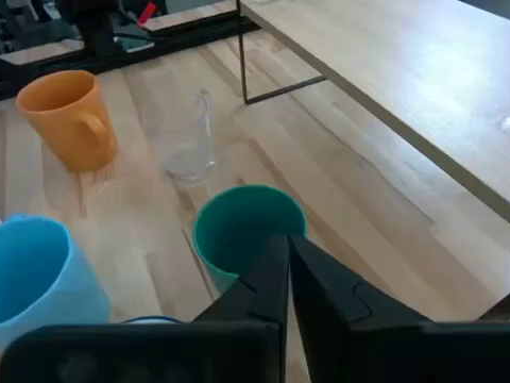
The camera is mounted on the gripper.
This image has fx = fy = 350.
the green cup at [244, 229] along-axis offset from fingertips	0.16 m
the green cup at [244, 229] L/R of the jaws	left
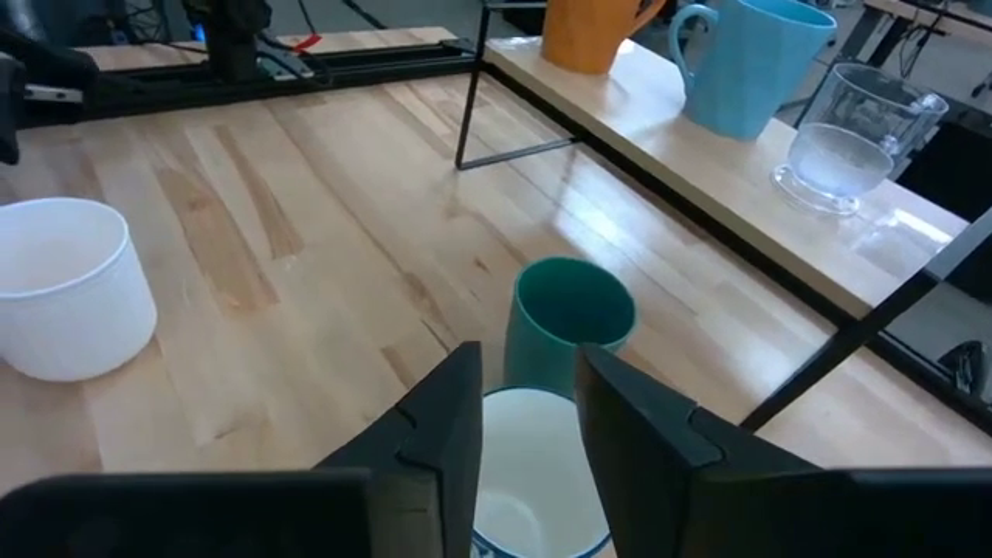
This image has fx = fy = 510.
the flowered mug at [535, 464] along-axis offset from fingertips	0.09 m
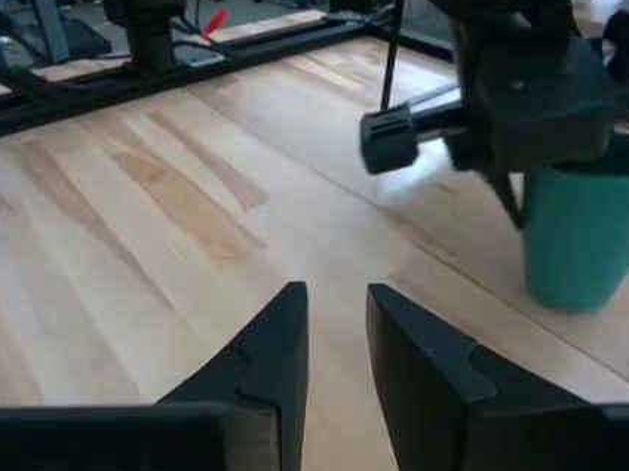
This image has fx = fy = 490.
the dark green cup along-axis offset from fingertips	0.16 m
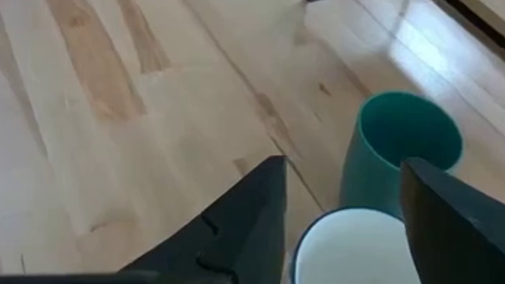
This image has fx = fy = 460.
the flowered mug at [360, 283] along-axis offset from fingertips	0.10 m
